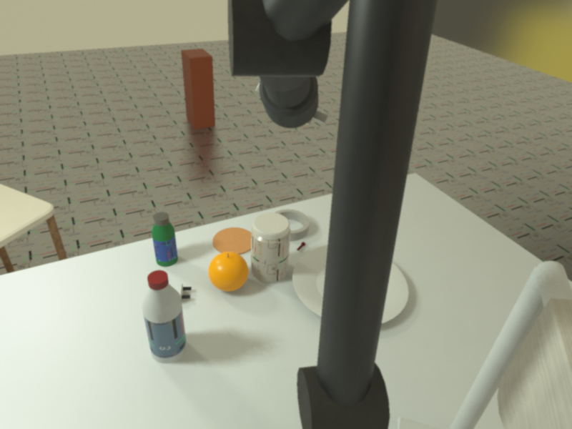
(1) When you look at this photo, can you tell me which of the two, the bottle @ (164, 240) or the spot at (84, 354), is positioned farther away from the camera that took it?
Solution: The bottle @ (164, 240)
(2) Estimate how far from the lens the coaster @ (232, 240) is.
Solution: 38.7 inches
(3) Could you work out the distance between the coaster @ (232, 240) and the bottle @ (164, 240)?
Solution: 6.7 inches
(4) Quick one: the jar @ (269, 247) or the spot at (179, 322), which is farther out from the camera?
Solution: The jar @ (269, 247)
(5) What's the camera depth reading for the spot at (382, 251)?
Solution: 13.9 inches
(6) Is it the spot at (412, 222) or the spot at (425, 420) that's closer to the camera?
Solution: The spot at (425, 420)
